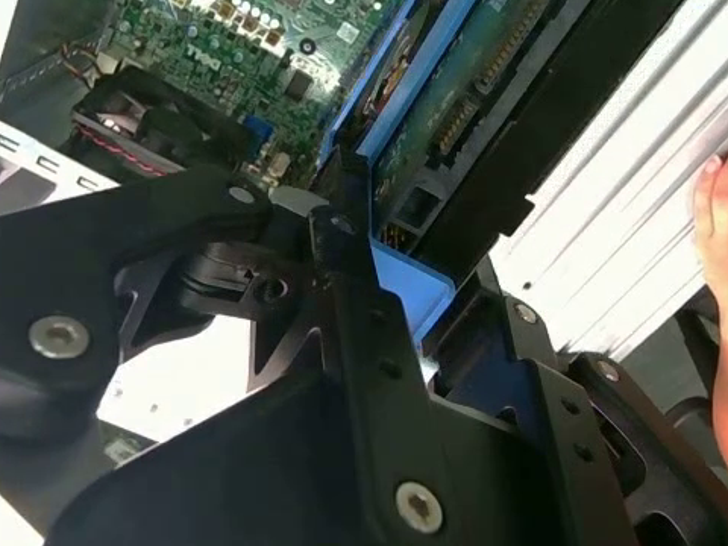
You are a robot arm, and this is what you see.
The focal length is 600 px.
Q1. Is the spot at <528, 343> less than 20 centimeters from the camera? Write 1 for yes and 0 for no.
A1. 1

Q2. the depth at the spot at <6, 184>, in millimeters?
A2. Approximately 464 millimeters

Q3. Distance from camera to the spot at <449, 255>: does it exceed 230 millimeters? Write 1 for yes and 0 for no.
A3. 0

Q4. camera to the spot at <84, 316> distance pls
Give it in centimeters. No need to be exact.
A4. Approximately 7 centimeters

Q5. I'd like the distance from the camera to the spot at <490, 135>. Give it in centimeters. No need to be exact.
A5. Approximately 12 centimeters

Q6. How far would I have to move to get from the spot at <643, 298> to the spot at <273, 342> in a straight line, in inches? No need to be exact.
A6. Approximately 21 inches

